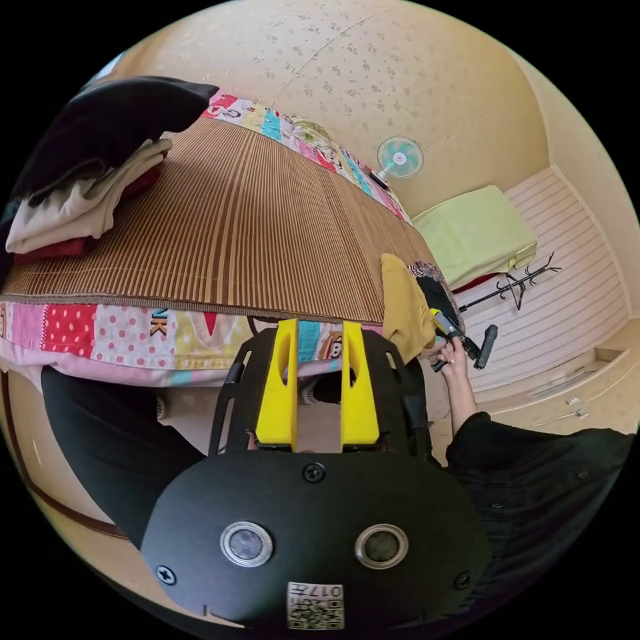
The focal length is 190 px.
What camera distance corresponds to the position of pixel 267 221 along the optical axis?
0.352 metres

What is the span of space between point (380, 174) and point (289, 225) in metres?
1.519

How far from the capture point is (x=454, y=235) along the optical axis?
5.595ft

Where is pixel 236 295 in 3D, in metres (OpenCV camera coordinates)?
(-0.124, -0.046, 0.255)

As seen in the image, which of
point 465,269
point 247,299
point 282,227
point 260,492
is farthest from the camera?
point 465,269

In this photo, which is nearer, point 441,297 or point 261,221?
point 261,221

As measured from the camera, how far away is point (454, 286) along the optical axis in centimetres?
187.8

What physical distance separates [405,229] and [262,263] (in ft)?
3.644

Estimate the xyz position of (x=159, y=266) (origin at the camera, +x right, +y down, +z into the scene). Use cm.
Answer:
(-22.0, -8.2, 19.0)

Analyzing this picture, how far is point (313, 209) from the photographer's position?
49.8 centimetres

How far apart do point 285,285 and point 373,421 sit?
0.284 m

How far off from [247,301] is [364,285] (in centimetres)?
31.5

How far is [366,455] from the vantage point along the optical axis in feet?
0.166

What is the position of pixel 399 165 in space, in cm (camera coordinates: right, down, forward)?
(61.3, -128.0, 109.5)

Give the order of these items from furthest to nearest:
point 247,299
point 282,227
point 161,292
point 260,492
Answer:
1. point 282,227
2. point 247,299
3. point 161,292
4. point 260,492

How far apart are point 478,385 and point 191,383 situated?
2965 mm

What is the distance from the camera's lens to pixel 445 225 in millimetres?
1758

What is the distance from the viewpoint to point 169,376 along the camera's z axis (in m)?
0.183

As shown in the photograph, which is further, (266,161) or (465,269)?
(465,269)

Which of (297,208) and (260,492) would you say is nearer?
(260,492)

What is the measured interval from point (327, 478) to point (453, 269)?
235.0cm

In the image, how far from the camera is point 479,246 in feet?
5.010

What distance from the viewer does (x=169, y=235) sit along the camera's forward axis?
0.211 meters
